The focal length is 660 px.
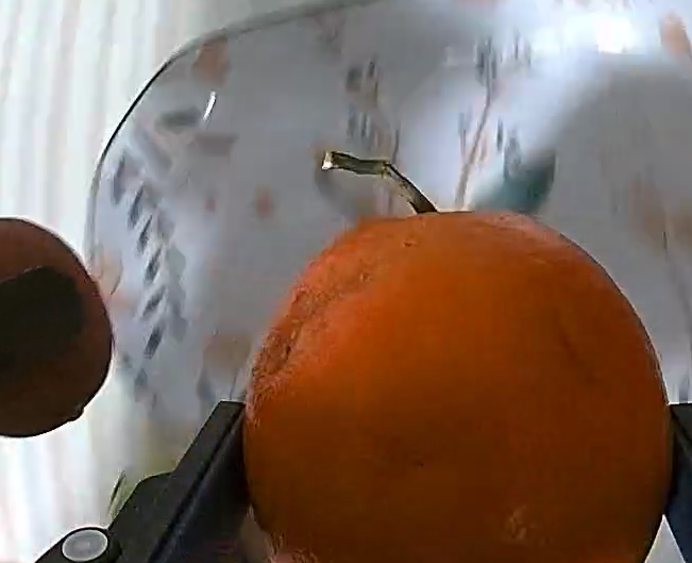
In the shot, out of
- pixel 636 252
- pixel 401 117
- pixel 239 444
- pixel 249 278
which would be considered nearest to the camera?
pixel 239 444

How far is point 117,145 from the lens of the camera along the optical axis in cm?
30.2

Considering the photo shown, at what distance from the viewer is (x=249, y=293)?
268mm

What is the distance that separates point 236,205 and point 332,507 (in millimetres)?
196

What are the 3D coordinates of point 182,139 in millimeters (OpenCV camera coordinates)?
(-72, -59, 277)

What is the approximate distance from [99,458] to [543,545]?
285 mm

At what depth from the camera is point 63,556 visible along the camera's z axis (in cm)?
7.5

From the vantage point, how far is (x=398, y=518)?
3.40 inches

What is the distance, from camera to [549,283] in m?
0.093

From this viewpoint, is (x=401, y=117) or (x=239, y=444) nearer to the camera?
(x=239, y=444)

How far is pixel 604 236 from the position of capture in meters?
0.208

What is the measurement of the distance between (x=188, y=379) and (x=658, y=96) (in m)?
0.209

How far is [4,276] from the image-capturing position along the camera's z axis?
120mm

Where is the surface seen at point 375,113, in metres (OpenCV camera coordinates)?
(0.010, -0.063, 0.245)

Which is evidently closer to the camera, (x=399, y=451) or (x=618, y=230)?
(x=399, y=451)

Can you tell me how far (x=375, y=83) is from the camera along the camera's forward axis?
9.65 inches

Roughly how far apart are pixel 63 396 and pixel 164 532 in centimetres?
6.2

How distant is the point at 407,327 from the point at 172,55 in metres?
0.256

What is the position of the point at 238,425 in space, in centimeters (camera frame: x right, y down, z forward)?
(-1.9, 2.4, 11.1)

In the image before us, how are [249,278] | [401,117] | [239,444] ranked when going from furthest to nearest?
[249,278]
[401,117]
[239,444]

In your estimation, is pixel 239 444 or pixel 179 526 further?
pixel 239 444

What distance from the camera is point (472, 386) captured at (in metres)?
0.087

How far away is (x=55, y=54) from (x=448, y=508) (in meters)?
0.358
